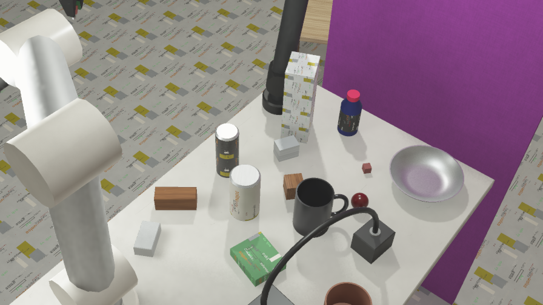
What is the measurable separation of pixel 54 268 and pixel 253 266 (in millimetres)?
406

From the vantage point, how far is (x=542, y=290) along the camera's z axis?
2375 mm

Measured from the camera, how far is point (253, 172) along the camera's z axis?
1.399 meters

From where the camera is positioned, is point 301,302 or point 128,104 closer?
point 301,302

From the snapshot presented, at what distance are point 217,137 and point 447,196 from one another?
1.754 feet

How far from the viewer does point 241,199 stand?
140.4cm

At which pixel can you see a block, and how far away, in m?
[366, 168], 1.558 m

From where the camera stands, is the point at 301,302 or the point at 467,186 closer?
the point at 301,302

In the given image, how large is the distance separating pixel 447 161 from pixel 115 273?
2.678 feet

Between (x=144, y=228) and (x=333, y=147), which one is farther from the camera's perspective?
(x=333, y=147)

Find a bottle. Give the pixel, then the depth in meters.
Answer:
(349, 114), 1.592 meters

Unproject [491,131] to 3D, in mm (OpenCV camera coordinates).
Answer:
(580, -57, 1758)

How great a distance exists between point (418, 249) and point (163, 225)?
1.812ft

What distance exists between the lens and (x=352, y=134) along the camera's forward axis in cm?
164.5

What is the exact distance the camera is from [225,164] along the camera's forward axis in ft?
4.934

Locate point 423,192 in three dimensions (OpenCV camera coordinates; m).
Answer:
(0.350, 0.091, 1.534)

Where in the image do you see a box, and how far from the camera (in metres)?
[299, 95], 1.517 metres

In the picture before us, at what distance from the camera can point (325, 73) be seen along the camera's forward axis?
2033mm

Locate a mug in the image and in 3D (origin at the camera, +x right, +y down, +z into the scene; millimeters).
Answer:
[314, 198], at (95, 100, 1464)

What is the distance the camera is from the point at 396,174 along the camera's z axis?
1.553 metres

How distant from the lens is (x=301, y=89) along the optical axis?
4.923 ft
